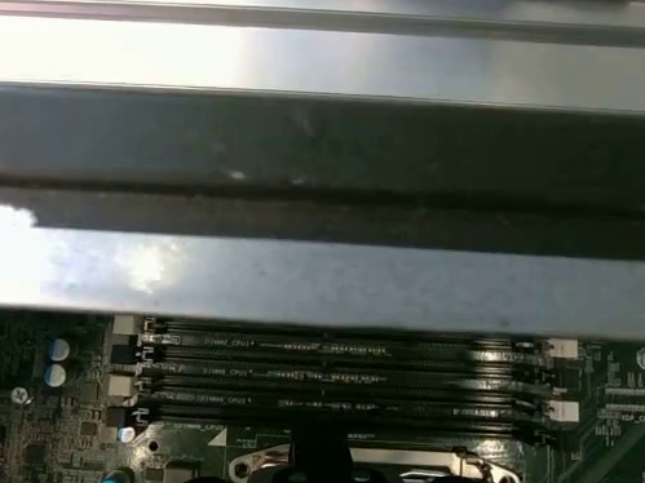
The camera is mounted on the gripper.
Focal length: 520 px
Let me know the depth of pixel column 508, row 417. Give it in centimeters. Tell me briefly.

Approximately 18.7 centimeters.

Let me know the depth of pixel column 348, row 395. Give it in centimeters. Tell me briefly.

Approximately 18.5 centimeters.

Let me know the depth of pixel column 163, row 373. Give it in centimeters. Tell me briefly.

Approximately 17.9 centimeters.

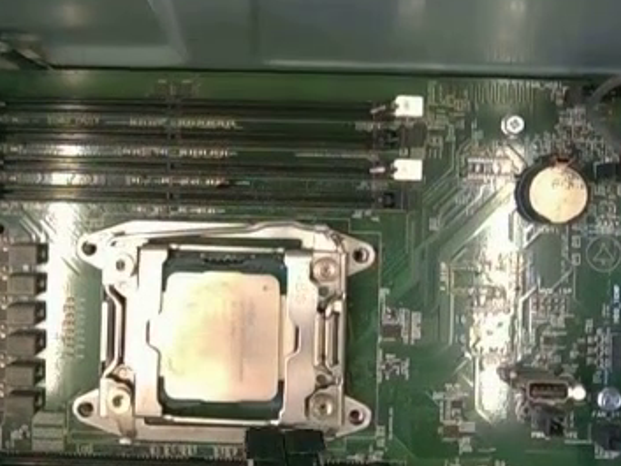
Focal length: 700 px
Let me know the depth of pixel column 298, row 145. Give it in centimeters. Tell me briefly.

Approximately 24.1 centimeters.

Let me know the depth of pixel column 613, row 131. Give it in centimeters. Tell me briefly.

Approximately 25.3 centimeters.

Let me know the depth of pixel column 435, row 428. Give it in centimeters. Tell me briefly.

Approximately 25.1 centimeters.

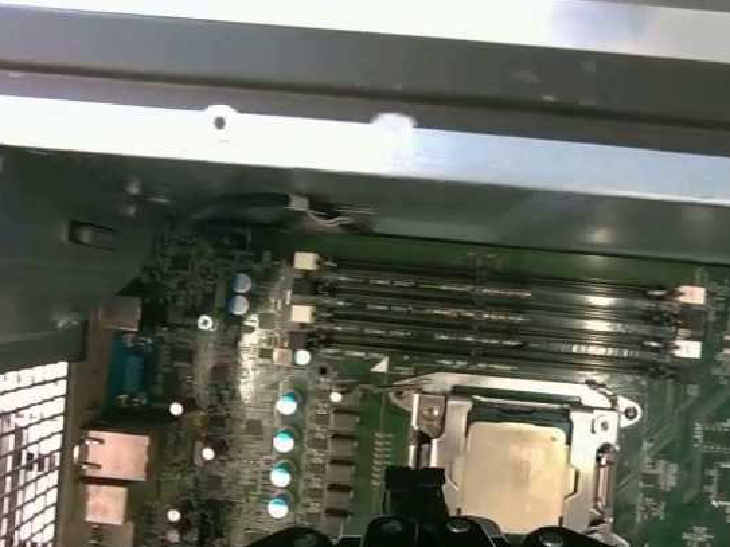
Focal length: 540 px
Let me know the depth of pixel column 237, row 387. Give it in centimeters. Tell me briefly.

Approximately 22.0 centimeters.

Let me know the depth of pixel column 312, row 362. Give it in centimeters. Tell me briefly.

Approximately 21.9 centimeters.

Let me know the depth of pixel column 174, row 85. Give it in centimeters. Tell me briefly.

Approximately 7.2 centimeters.

